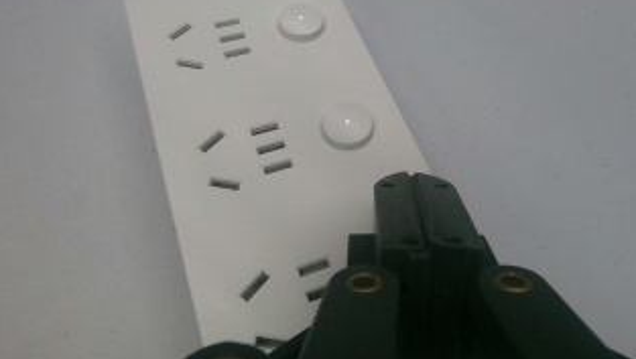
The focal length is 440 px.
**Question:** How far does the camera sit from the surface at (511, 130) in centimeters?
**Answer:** It's roughly 16.1 cm from the lens.

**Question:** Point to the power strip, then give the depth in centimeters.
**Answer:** (236, 145), 12.1 cm

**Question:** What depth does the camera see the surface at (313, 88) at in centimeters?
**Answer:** 13.0 cm.

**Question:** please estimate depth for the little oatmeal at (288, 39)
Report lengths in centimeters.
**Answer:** There isn't a little oatmeal in this view.

